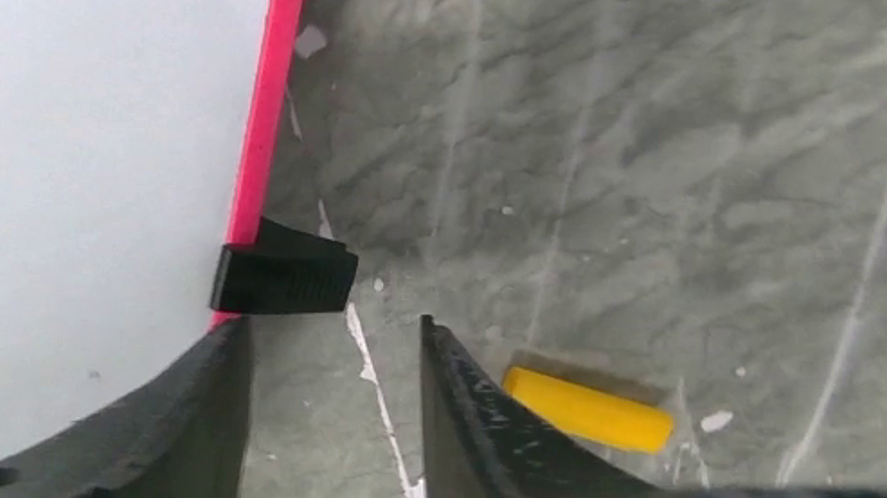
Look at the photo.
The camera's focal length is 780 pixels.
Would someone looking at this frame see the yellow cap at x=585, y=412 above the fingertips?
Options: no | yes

no

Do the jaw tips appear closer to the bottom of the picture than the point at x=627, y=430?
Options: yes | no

no

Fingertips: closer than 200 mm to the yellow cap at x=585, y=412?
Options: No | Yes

Yes

